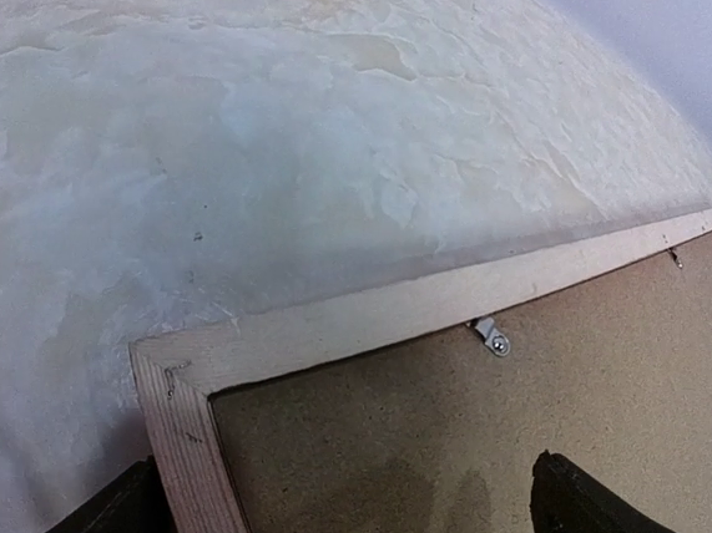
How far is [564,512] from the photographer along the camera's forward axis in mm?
77

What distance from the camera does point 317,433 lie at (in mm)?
117

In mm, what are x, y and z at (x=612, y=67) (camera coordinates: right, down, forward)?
(225, -173, 313)

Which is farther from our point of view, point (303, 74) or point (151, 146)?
point (303, 74)

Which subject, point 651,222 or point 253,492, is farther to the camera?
point 651,222

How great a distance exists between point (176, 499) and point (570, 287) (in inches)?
6.69

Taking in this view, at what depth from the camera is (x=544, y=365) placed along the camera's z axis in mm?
157

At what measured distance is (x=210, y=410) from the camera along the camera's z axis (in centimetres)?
10.3

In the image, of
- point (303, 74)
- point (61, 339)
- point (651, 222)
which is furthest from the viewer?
point (651, 222)

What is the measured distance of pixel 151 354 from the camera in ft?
0.326

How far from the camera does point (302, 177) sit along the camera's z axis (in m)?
0.145

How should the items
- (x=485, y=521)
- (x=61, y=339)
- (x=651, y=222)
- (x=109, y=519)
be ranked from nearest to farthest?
1. (x=109, y=519)
2. (x=61, y=339)
3. (x=485, y=521)
4. (x=651, y=222)

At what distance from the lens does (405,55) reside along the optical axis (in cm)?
19.3

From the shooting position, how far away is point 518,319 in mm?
159

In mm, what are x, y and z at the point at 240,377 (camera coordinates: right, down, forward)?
(-30, 29, 109)

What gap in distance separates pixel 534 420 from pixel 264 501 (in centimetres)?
9.9

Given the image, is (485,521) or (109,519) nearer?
(109,519)

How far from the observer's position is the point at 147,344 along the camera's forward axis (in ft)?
0.328

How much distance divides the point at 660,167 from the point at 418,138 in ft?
0.770

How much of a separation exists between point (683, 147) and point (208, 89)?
0.410m

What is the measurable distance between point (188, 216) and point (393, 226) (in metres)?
0.068

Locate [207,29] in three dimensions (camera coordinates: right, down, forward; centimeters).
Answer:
(-5.9, -9.7, 15.4)

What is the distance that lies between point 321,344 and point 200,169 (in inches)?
2.60
